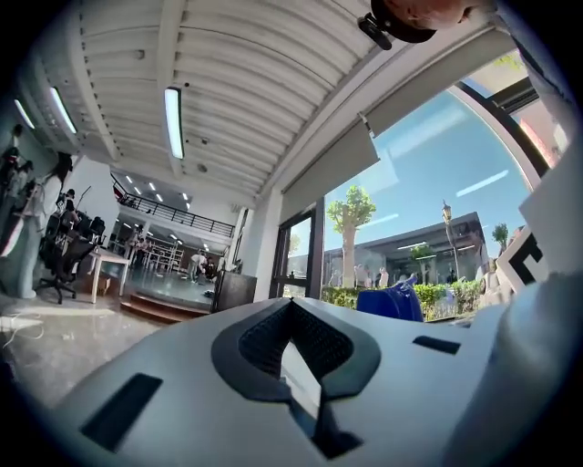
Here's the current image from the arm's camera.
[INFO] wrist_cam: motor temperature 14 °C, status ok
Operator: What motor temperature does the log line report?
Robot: The log line reports a motor temperature of 14 °C.
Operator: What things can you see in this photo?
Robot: I can see a pale surface with a dark gripper, a blue bag-like object, large windows, trees and a hedge outside, ceiling lights, an office chair, a table and several people.
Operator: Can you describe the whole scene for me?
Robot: This is a wide fisheye view of a bright indoor space with a ridged white ceiling and long lights. People and furniture are on the left, with a raised area and a railing further back. On the right, big windows look out onto greenery and a blue sky.
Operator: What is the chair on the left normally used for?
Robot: It is normally used for sitting on, usually at a desk or table.
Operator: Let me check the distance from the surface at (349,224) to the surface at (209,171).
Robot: About 3.12 m
